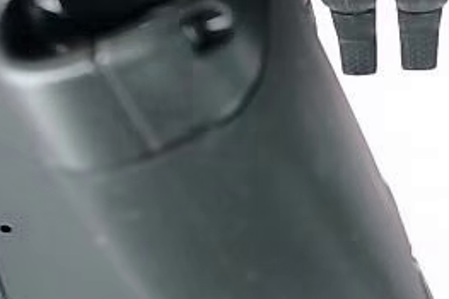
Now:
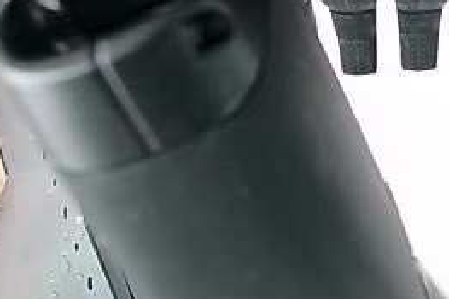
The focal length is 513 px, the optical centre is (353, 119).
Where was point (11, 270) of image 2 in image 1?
out of view
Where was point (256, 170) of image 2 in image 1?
on the gripper
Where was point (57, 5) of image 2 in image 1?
on the gripper
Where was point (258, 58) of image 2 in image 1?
on the gripper
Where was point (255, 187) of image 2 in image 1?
on the gripper
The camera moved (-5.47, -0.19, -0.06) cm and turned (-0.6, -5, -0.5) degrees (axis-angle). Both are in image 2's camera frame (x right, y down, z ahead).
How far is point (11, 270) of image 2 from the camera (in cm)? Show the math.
Same point in image 1: out of view, so can't triangulate
Estimated depth ≈ 63.4 cm
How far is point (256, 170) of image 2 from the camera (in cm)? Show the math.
Same point in image 1: it moves with the camera, so can't triangulate
Estimated depth ≈ 6.0 cm
